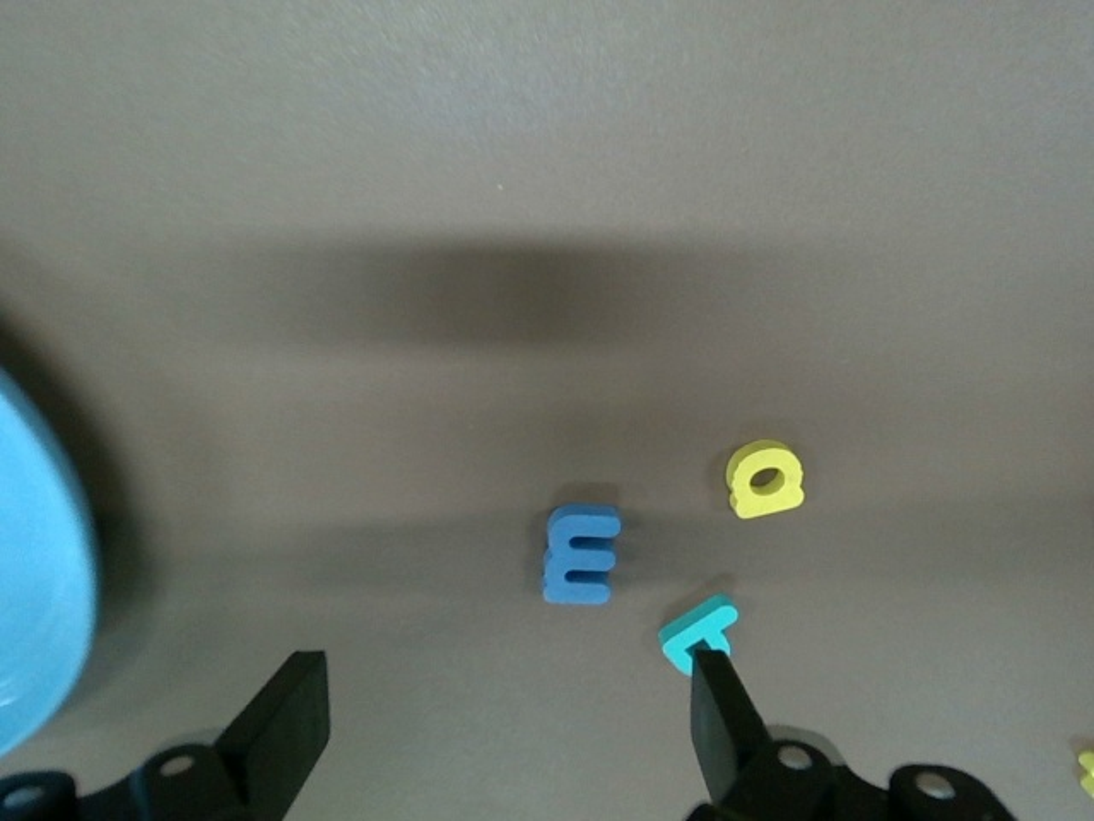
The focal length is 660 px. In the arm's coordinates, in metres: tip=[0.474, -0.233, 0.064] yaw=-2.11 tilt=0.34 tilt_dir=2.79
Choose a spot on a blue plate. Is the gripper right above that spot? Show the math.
Blue plate: pixel (47, 543)
Spot straight below the gripper: (508, 516)
Error right in the picture ≈ -0.143 m
Error up in the picture ≈ 0.007 m (measured in the arm's xy plane; from this camera angle, the point appears below the landing spot)
Picture right, in the arm's axes = (cos(yaw), sin(yaw)) = (cos(-2.11), sin(-2.11)) = (-0.513, -0.858)
Picture up, in the arm's axes = (-sin(yaw), cos(yaw)) = (0.858, -0.513)
Move = error right × picture right + error up × picture up = -0.143 × (-0.513, -0.858) + 0.007 × (0.858, -0.513) = (0.079, 0.119) m
Goal = tip + move = (0.474, -0.233) + (0.079, 0.119) = (0.553, -0.114) m
Length of the move = √(0.079² + 0.119²) = 0.143 m
Lined up (within 0.02 m)? 0.143 ≥ 0.02, so no
